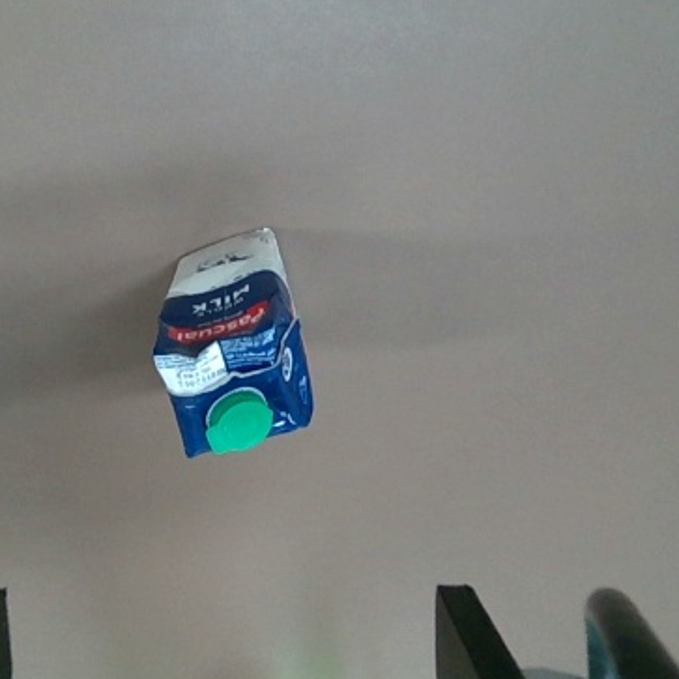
Is the gripper going to be short of the green cap even after moving 250 millimeters in the direction it points? -> No
Is the gripper going to be short of the dark blue milk carton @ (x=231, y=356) even after moving 490 millimeters in the direction it points? -> No
Camera frame question: should the TCP go up or down to point at the dark blue milk carton? Answer in a sentence. -> In my own camera frame, to point at the dark blue milk carton I have to go up.
